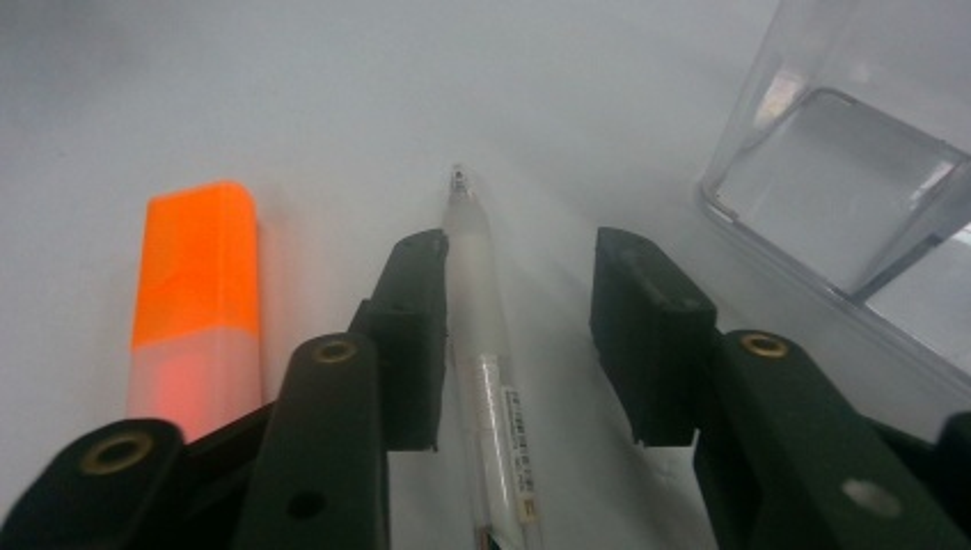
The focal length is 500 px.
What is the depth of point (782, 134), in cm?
13.3
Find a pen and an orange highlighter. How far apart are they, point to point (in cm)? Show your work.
Pen: at (504, 493), depth ≈ 9.7 cm
Orange highlighter: at (193, 381), depth ≈ 9.6 cm
Gap across the image ≈ 6.4 cm
Depth gap = 9.7 - 9.6 = 0.1 cm
Distance = √(gap across the image² + depth gap²) = √(6.4² + 0.1²) = 6.4 cm
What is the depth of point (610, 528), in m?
0.093
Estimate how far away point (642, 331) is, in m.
0.076
